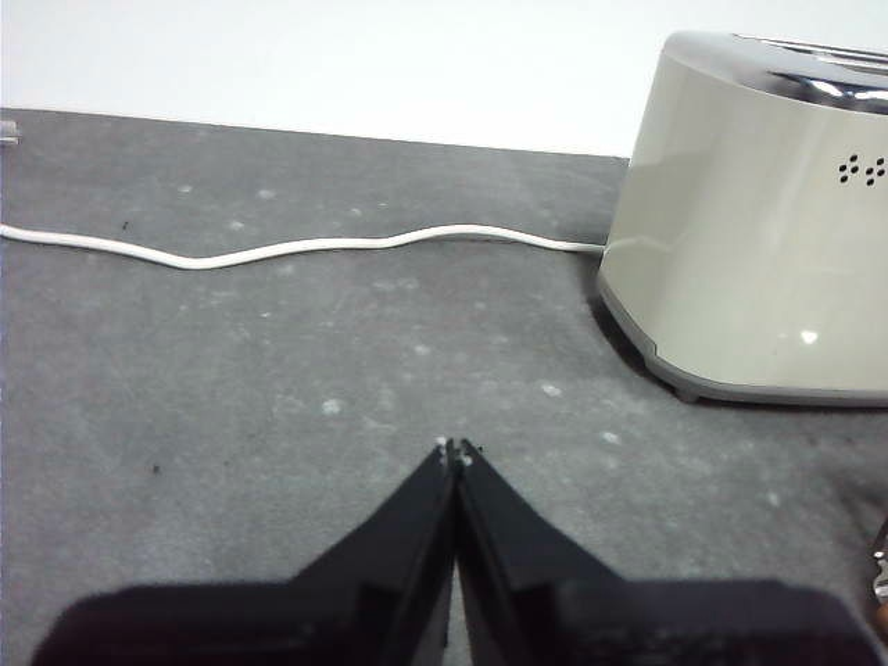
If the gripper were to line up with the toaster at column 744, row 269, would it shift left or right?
right
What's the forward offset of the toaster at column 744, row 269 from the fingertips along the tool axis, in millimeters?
193 mm
